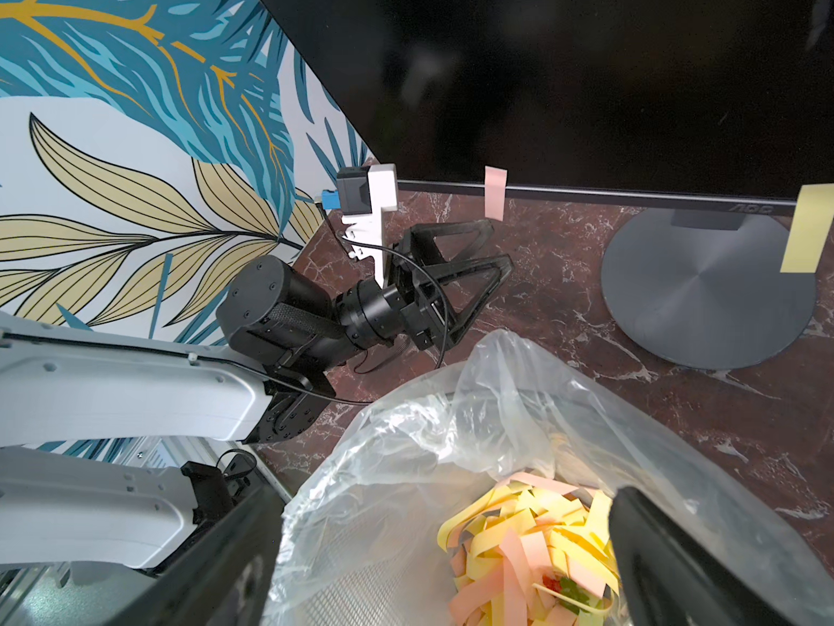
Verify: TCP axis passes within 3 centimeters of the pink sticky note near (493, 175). No.
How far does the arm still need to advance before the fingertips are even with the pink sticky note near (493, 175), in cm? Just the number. 27.0
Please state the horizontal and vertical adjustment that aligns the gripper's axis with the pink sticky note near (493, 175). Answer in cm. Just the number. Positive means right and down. 4.1, -3.6
